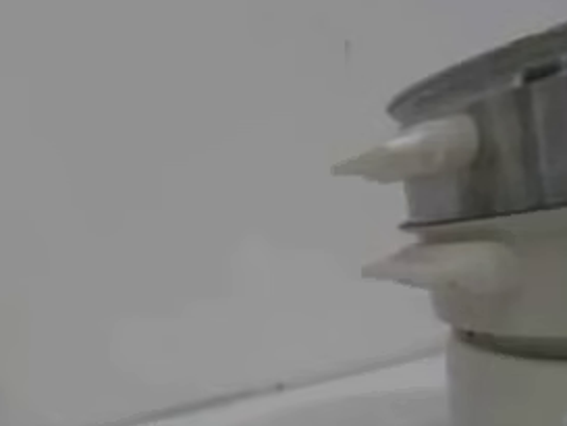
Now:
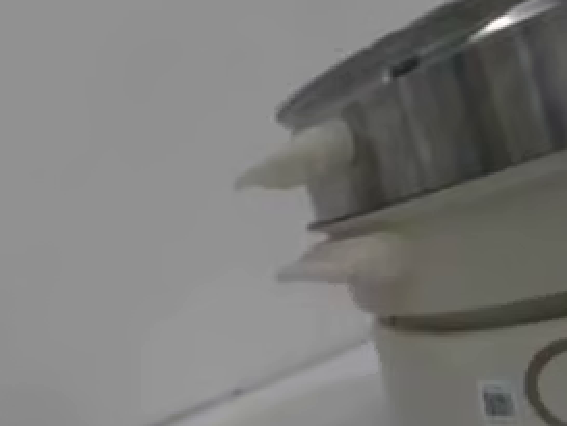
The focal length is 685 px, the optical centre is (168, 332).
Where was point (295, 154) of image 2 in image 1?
[411, 147]
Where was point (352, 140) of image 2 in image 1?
[477, 139]
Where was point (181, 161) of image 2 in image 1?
[263, 142]
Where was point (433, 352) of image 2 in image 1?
[519, 377]
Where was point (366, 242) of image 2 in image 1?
[472, 249]
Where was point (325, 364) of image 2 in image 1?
[374, 374]
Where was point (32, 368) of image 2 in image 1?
[77, 328]
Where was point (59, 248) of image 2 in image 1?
[124, 211]
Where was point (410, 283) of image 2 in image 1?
[510, 301]
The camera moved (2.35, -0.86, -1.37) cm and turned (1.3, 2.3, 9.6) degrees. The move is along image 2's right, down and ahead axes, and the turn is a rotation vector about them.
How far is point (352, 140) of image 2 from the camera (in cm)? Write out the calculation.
Same point in image 1: (477, 139)
Lens distortion: small
Corrected for the turn = (477, 139) rotated by (-1.3, -2.3, -9.6) degrees = (409, 113)
Parallax in x = 409 - 352 = 57 px
Pixels from centre = 409 - 168 = 241 px
Depth = (focal length * move right - pixels from centre * move ahead) / parallax = (685 * 2.35 - 241 * (-1.37)) / 57 = (1609.75 - (-330.17)) / 57 = 1939.92 / 57 = 34.0 cm
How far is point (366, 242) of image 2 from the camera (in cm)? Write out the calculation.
Same point in image 1: (472, 249)
Lens distortion: small
Corrected for the turn = (472, 249) rotated by (-1.3, -2.3, -9.6) degrees = (423, 220)
Parallax in x = 423 - 366 = 57 px
Pixels from centre = 423 - 168 = 255 px
Depth = (focal length * move right - pixels from centre * move ahead) / parallax = (685 * 2.35 - 255 * (-1.37)) / 57 = (1609.75 - (-349.35)) / 57 = 1959.1 / 57 = 34.4 cm
